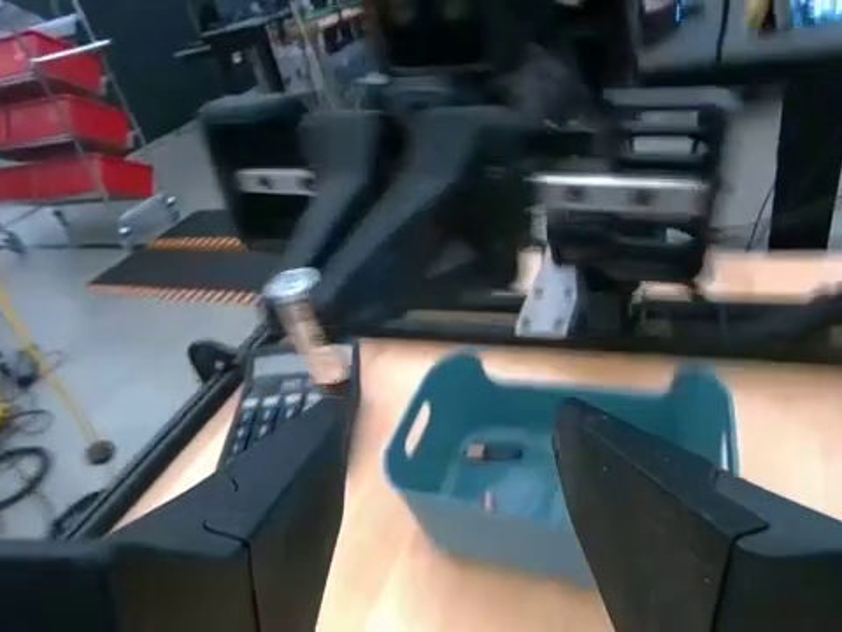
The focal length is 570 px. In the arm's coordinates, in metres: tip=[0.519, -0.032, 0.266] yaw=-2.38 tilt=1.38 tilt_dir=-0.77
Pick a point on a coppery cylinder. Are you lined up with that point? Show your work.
Coppery cylinder: pixel (297, 320)
Where the gripper would land if lowered straight down: below the image
Gap right in the image ≈ -0.032 m
Gap up in the image ≈ 0.023 m
Image right, in the arm's axes = (cos(yaw), sin(yaw)) = (cos(-2.38), sin(-2.38)) = (-0.724, -0.690)
Image up, in the arm's axes = (-sin(yaw), cos(yaw)) = (0.690, -0.724)
Move = gap right · image right + gap up · image up = -0.032 · (-0.724, -0.690) + 0.023 · (0.690, -0.724) = (0.039, 0.005) m
Target = tip + move = (0.519, -0.032) + (0.039, 0.005) = (0.558, -0.027) m
Length of the move = √(0.039² + 0.005²) = 0.039 m
Lined up (within 0.02 m)? 0.039 ≥ 0.02, so no
